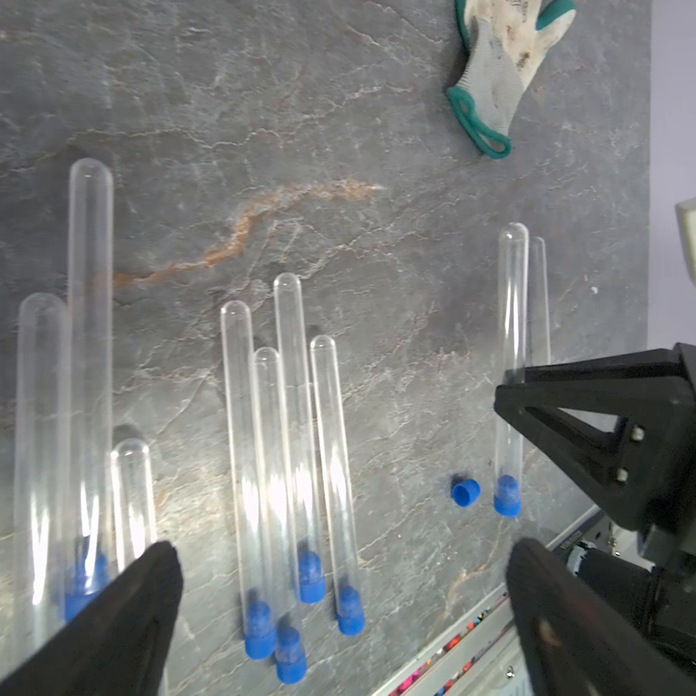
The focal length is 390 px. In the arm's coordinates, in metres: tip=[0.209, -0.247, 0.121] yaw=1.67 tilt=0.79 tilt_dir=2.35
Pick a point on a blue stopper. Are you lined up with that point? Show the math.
Blue stopper: at (290, 656)
Where the gripper would land, going straight down: (194, 462)
Error right in the picture ≈ 0.046 m
Error up in the picture ≈ -0.100 m
Picture right, in the arm's axes = (cos(yaw), sin(yaw)) = (cos(1.67), sin(1.67)) = (-0.099, 0.995)
Picture up, in the arm's axes = (-sin(yaw), cos(yaw)) = (-0.995, -0.099)
Move = error right * picture right + error up * picture up = 0.046 * (-0.099, 0.995) + (-0.100) * (-0.995, -0.099) = (0.095, 0.056) m
Goal = tip + move = (0.209, -0.247) + (0.095, 0.056) = (0.304, -0.191) m
Length of the move = sqrt(0.095^2 + 0.056^2) = 0.110 m
Lined up (within 0.02 m)? 0.110 >= 0.02, so no
